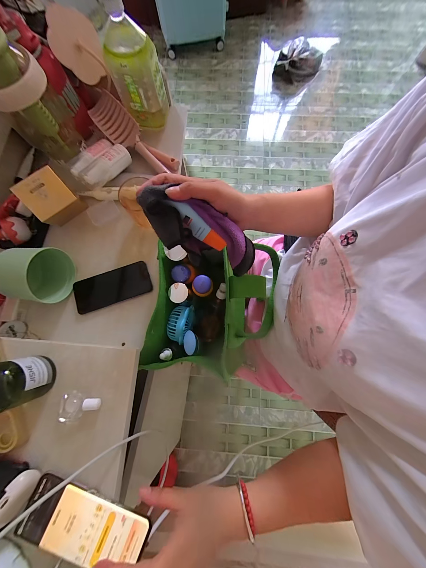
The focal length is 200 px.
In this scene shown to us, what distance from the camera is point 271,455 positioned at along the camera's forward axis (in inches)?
35.33

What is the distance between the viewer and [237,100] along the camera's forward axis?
1345mm

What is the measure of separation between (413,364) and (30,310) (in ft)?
1.97

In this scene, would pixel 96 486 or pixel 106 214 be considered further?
pixel 106 214

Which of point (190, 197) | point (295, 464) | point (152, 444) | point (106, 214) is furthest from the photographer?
point (152, 444)

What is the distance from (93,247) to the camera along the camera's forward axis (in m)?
0.45

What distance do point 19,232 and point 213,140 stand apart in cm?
128.8

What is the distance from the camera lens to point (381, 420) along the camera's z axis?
0.555 feet

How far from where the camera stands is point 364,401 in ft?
0.60

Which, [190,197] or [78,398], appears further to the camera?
[78,398]

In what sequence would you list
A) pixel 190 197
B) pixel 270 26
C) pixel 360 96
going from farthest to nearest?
1. pixel 270 26
2. pixel 360 96
3. pixel 190 197

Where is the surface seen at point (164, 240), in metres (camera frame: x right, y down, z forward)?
(-0.064, -0.058, 0.261)

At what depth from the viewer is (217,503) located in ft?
0.83

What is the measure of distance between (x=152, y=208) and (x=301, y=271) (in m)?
0.23

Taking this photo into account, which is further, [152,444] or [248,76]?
[248,76]

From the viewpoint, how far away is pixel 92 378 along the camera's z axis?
0.29 metres

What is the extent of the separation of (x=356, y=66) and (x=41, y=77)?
2111mm

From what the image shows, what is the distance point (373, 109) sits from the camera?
1321 millimetres

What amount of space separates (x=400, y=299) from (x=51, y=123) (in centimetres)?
62.4

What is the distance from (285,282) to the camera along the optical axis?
1.261 ft

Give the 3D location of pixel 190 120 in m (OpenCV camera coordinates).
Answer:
(-0.147, -1.083, 1.297)

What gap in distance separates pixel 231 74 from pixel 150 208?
191.3 centimetres

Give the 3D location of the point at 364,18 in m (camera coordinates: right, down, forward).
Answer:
(1.161, -2.039, 1.497)
